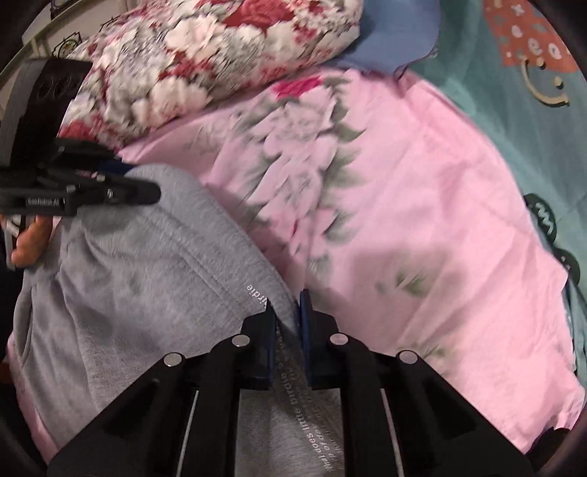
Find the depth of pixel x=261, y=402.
9.3 centimeters
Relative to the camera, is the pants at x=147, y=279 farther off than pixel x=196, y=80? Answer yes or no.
No
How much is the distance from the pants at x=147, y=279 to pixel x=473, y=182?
28.4 centimeters
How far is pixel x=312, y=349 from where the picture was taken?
7.4 centimeters
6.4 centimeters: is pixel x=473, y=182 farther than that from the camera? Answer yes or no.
Yes
